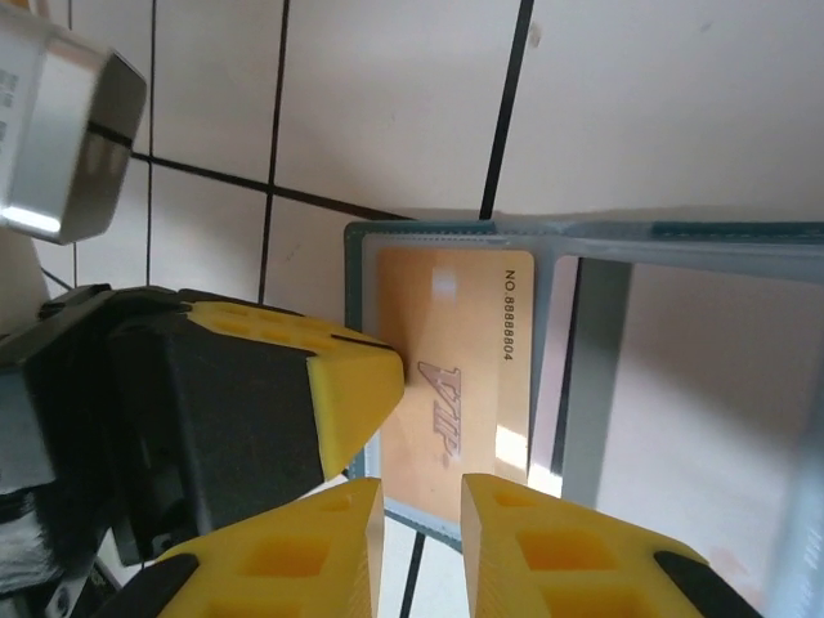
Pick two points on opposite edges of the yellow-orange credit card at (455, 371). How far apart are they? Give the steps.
Real size ≈ 8.7 cm
Edges: (455, 249), (455, 522)
Size in pixels = 522 - 249 = 273 px
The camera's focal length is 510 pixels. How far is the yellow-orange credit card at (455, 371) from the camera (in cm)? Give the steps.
Depth = focal length · real size / size in pixels = 510 · 8.7 / 273 = 16.3 cm
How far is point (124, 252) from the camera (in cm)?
29.1
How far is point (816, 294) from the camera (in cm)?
10.4
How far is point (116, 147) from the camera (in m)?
0.123
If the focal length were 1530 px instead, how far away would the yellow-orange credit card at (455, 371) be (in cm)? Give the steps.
Depth = focal length · real size / size in pixels = 1530 · 8.7 / 273 = 48.8 cm
